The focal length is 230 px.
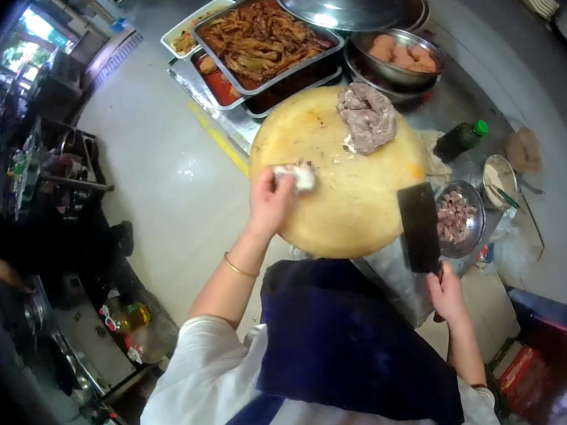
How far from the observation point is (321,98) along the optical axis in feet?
1.662

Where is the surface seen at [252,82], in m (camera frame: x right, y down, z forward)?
(-0.077, -0.299, 0.460)

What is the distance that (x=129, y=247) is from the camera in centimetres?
138.9

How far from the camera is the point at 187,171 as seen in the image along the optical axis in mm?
1385

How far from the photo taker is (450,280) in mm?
333

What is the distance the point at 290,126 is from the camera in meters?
0.505

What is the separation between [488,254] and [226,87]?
123.5 centimetres

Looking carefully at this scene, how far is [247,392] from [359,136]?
48.2cm

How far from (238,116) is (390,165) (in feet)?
1.369

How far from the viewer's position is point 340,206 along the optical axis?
1.614 feet

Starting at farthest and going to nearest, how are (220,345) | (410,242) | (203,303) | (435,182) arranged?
(435,182)
(410,242)
(203,303)
(220,345)

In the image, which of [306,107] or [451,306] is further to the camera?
[306,107]

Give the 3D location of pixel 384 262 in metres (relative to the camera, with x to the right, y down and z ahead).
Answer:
(0.250, 0.124, 0.514)

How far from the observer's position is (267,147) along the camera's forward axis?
19.80 inches

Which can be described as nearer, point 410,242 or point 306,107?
point 410,242

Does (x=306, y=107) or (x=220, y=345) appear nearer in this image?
(x=220, y=345)

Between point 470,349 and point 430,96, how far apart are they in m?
0.643

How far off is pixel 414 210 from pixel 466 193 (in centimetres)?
24.1

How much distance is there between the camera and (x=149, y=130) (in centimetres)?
124.9

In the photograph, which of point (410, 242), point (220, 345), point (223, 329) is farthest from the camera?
point (410, 242)

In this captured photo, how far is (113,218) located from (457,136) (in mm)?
2046

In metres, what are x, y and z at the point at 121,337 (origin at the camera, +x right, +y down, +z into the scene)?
(-1.172, 0.879, 1.122)

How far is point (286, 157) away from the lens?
0.501 meters
